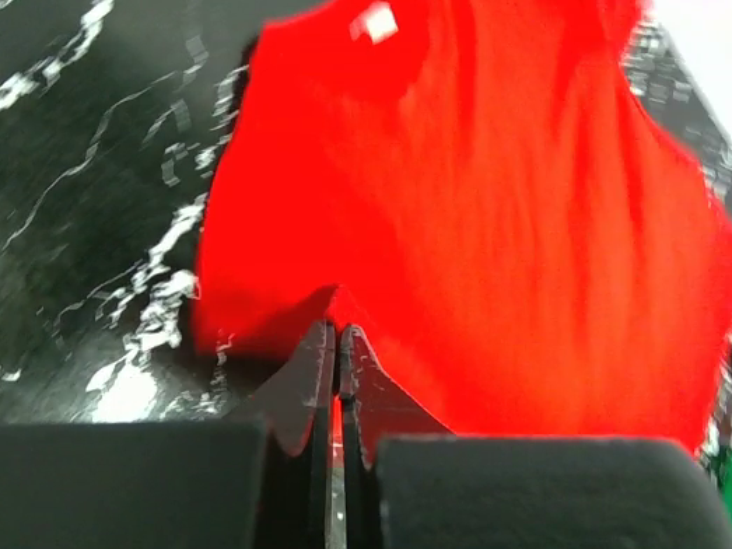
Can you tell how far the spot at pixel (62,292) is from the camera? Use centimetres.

Around 26.8 centimetres.

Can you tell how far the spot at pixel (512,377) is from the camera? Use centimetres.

Around 41.3 centimetres.

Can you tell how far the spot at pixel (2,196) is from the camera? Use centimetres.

Around 25.6 centimetres.

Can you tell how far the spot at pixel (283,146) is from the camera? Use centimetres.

Around 33.7 centimetres.

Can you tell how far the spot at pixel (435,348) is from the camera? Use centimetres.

Around 37.8 centimetres.

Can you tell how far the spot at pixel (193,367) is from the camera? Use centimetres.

Around 30.4 centimetres.

